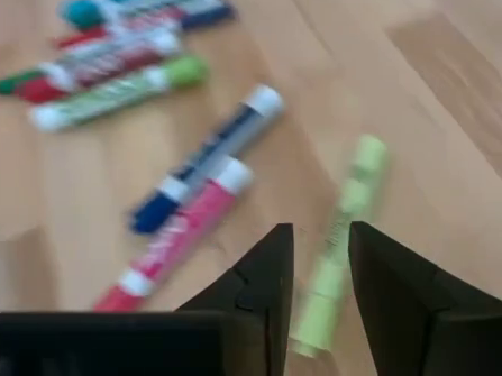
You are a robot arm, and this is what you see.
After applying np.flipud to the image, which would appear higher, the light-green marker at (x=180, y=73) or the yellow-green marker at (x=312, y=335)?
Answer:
the yellow-green marker
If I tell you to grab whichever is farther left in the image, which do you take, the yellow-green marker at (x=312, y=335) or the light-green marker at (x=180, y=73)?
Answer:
the light-green marker
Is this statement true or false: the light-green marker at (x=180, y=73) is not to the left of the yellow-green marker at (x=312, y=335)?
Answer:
false
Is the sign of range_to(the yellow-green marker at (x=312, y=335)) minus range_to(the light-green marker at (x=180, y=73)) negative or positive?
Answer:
negative
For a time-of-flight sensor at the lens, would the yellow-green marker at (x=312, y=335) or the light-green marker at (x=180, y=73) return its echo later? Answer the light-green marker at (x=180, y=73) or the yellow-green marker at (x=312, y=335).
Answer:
the light-green marker
